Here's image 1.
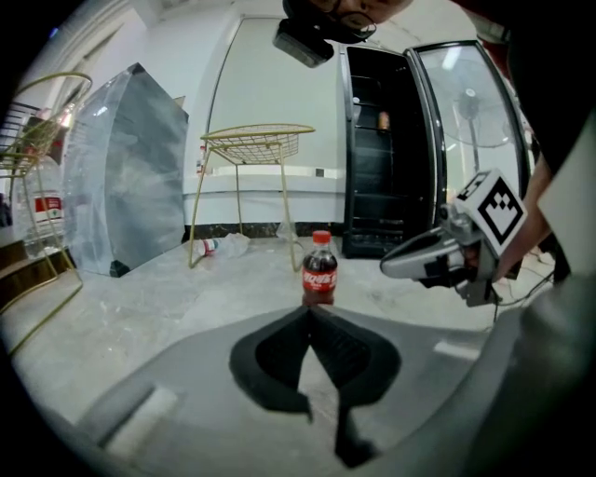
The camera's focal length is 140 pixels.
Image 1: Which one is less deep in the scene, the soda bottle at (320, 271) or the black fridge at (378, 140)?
Should be the soda bottle.

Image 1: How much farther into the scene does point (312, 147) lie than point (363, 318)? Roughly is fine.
About 0.94 m further away.

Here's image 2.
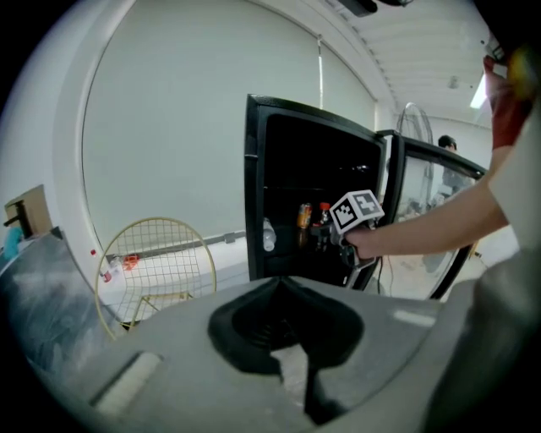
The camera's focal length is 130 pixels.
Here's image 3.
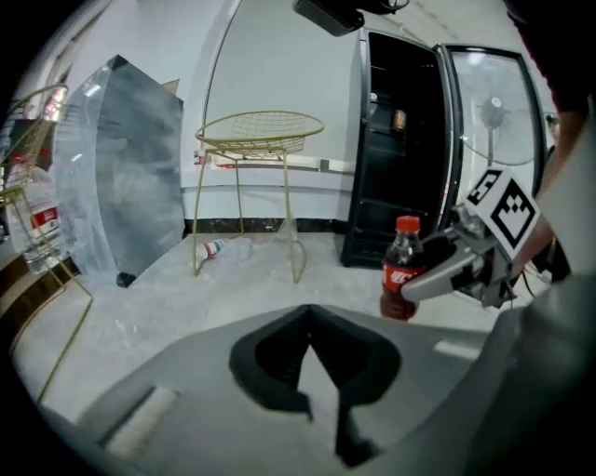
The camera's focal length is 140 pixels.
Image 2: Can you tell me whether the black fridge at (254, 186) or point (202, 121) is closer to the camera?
The black fridge at (254, 186), I think.

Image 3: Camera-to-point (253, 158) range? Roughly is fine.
It's roughly 0.62 m from the lens.

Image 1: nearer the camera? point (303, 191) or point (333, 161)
Point (303, 191) is nearer the lens.

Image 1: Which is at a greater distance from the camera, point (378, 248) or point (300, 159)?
Point (300, 159) lies farther out.

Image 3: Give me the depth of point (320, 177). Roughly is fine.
Its depth is about 0.81 m.

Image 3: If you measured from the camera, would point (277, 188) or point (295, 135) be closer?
Closer: point (295, 135)

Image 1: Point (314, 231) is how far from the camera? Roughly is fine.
0.94 m from the camera.

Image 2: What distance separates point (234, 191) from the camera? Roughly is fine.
About 0.82 m from the camera.

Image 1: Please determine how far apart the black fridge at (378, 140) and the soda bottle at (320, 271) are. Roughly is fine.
Just about 0.84 m.

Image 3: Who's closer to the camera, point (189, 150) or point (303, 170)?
That would be point (189, 150).

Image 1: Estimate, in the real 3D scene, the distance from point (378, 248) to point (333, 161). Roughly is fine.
Around 0.87 m.

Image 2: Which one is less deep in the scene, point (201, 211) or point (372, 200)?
Point (372, 200) is in front.

